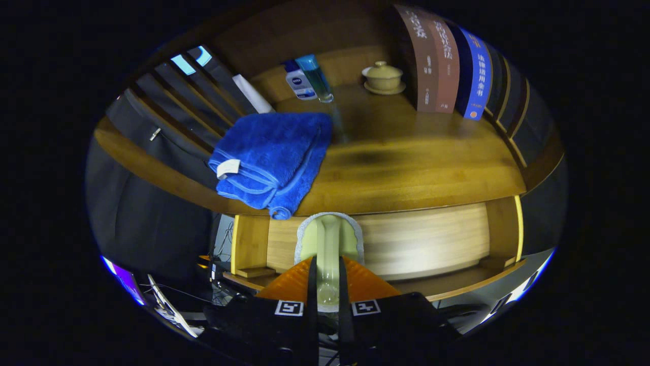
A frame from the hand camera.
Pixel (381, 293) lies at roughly 7.5 cm from the camera.
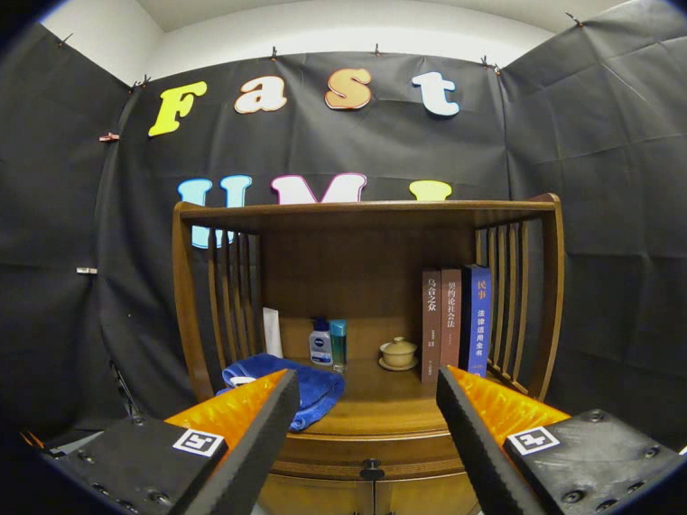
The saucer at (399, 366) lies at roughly 60.7 cm from the camera.
